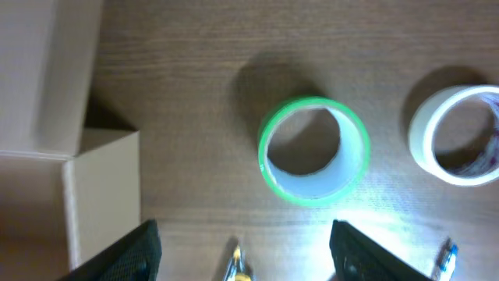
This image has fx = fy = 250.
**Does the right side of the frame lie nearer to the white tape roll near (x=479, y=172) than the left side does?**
yes

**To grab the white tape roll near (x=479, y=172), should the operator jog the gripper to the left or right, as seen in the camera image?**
right

